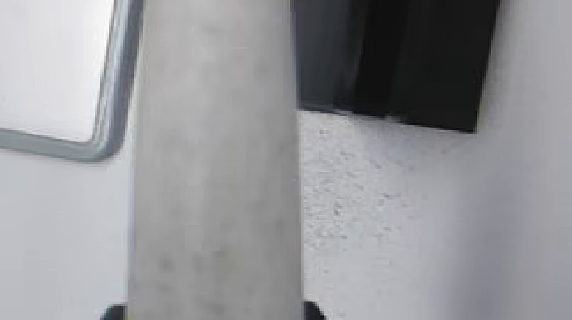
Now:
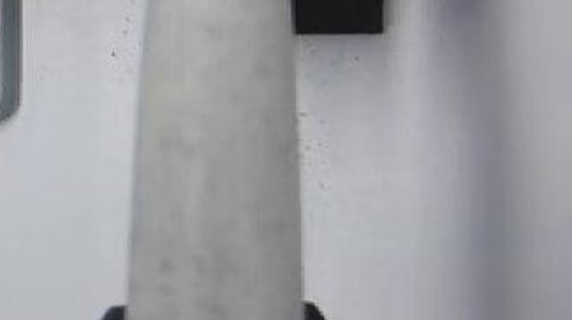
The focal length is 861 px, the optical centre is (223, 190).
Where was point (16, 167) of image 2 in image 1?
[111, 206]
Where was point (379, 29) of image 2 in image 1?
[472, 129]
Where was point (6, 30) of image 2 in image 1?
[121, 79]
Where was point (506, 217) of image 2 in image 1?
out of view
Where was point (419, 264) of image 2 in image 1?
out of view
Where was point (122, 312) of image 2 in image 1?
on the gripper
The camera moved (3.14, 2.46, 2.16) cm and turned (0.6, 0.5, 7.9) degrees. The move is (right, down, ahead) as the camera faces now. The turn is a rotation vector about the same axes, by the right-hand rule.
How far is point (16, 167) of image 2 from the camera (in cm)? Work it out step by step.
Same point in image 1: (111, 206)
Lens distortion: small
Without the rotation = (111, 206) rotated by (-0.6, -0.5, -7.9) degrees = (107, 231)
Parallax in x = 107 - 16 = 91 px
Pixels from centre = 107 - 223 = -116 px
Depth = (focal length × move right - pixels from centre × move ahead) / parallax = (861 × 3.14 - (-116) × 2.16) / 91 = (2703.54 - (-250.56)) / 91 = 2954.1 / 91 = 32.5 cm
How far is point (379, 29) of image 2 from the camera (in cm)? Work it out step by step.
Same point in image 1: (472, 129)
Lens distortion: small
Without the rotation = (472, 129) rotated by (-0.6, -0.5, -7.9) degrees = (454, 105)
Parallax in y = 105 - 29 = 76 px
Pixels from centre = 105 - 190 = -85 px
Depth = (focal length × move down - pixels from centre × move ahead) / parallax = (861 × 2.46 - (-85) × 2.16) / 76 = (2118.06 - (-183.6)) / 76 = 2301.66 / 76 = 30.3 cm
